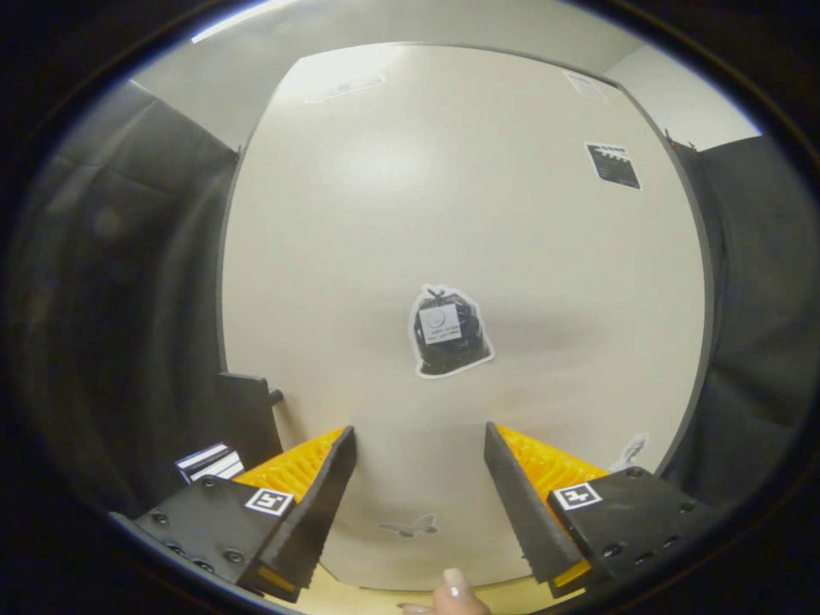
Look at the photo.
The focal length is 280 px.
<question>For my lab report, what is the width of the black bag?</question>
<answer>It's about 3.7 centimetres across.</answer>
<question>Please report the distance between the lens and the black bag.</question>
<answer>About 15.3 centimetres from the camera.</answer>
